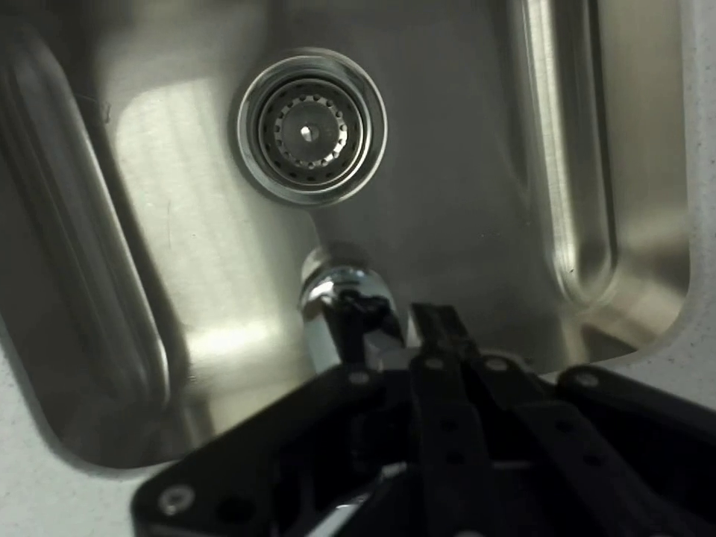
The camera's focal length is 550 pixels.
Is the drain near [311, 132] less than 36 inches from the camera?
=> Yes.
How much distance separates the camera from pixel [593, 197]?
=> 16.7 inches.
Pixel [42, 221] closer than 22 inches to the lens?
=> Yes.
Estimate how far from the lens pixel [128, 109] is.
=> 15.7 inches.
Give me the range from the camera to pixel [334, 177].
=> 17.5 inches.
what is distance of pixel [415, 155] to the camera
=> 17.3 inches.
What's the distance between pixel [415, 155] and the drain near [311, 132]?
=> 3.4 inches.
